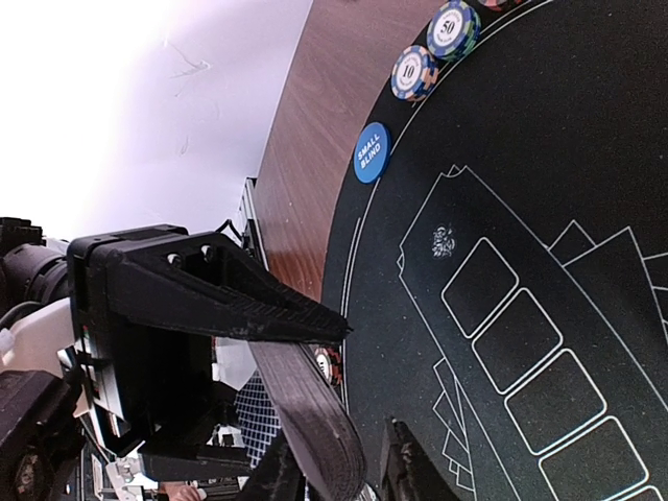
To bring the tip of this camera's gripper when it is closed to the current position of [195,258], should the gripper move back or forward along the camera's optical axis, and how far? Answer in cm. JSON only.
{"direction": "forward", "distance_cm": 3.7}

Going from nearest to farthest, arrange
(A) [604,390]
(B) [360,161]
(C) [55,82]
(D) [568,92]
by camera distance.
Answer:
1. (A) [604,390]
2. (D) [568,92]
3. (B) [360,161]
4. (C) [55,82]

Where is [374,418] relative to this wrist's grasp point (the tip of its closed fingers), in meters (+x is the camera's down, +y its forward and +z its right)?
(0.074, 0.154, 0.024)

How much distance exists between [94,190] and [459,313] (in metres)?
0.715

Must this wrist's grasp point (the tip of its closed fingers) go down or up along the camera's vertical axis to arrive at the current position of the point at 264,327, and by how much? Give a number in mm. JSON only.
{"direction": "up", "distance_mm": 30}

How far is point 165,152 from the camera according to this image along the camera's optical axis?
605mm

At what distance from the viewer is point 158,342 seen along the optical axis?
0.423 ft

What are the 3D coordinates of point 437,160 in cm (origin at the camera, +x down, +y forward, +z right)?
(-5.3, 20.4, 5.9)

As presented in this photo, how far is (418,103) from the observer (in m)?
0.223

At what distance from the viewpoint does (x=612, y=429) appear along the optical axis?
3.83 inches

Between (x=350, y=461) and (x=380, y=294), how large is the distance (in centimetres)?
17.4

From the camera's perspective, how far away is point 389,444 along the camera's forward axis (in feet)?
0.263

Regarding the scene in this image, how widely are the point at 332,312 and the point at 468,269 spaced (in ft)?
0.297

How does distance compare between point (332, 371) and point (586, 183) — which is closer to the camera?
point (586, 183)

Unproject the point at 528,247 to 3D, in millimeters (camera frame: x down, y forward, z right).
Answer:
(0, 146, 86)

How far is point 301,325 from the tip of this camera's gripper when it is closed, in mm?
38

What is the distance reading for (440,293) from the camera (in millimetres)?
197

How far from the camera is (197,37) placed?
0.483 m

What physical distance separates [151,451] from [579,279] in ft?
0.615

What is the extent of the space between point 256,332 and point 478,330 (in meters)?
0.118

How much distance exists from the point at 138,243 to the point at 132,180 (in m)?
0.618

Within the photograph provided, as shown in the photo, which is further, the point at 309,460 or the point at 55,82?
the point at 55,82

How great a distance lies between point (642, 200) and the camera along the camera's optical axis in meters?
0.097

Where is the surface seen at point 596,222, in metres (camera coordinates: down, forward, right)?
(-0.010, 0.116, 0.102)

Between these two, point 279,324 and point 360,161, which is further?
point 360,161

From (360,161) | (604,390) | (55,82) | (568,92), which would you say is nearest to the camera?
(604,390)

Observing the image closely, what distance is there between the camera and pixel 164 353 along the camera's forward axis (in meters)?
0.133
